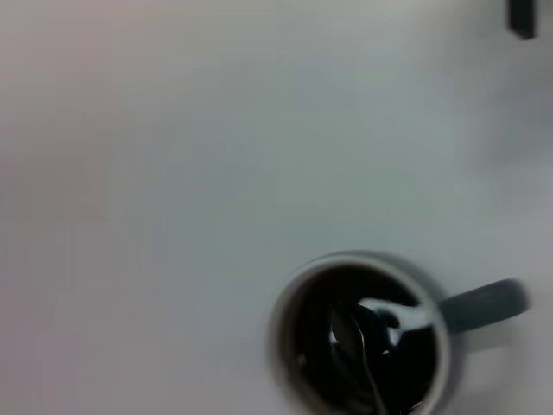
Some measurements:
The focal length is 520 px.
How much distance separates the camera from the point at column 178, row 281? 0.349m from the camera.
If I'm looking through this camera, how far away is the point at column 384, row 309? Around 0.273m.
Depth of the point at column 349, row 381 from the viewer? Approximately 0.279m.
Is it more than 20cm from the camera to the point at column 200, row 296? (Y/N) Y
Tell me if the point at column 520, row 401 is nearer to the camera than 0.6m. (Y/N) Y
